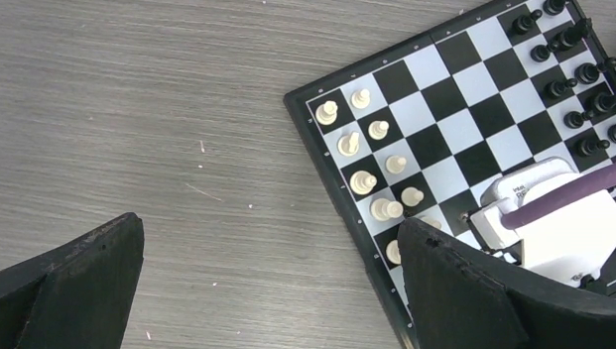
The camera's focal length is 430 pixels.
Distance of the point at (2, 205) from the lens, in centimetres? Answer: around 34.6cm
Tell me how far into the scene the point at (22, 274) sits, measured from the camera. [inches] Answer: around 3.4in
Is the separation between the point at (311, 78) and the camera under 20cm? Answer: no
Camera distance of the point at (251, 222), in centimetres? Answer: around 37.0cm
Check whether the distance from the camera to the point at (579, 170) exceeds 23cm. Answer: yes
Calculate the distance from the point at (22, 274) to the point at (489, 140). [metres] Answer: around 0.373m
